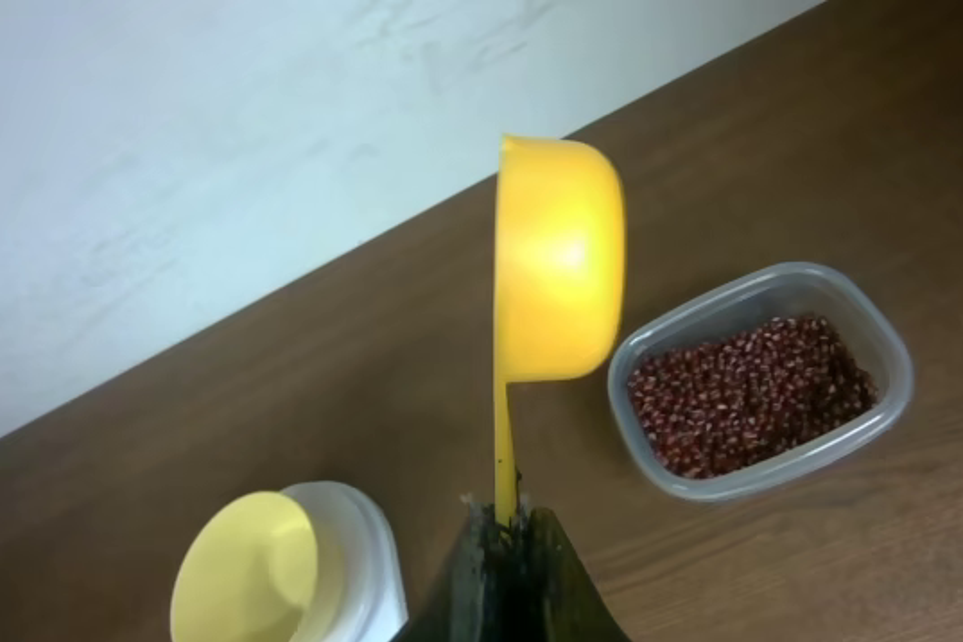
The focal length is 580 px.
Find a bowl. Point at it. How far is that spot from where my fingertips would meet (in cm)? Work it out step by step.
Where the fingertips would meet: at (520, 535), depth: about 9.5 cm
Bowl: at (797, 287), depth: about 36.8 cm
Forward = object depth - fingertip depth = 36.8 - 9.5 = 27.3 cm
Right of the fingertips: about 17.5 cm
Down from the fingertips: about -5.7 cm
Straight-line distance = sqrt(forward^2 + right^2 + down^2) = sqrt(27.3^2 + 17.5^2 + (-5.7)^2) = 32.9 cm
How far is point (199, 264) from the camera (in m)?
0.601
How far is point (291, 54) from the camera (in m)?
0.468
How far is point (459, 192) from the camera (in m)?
0.623
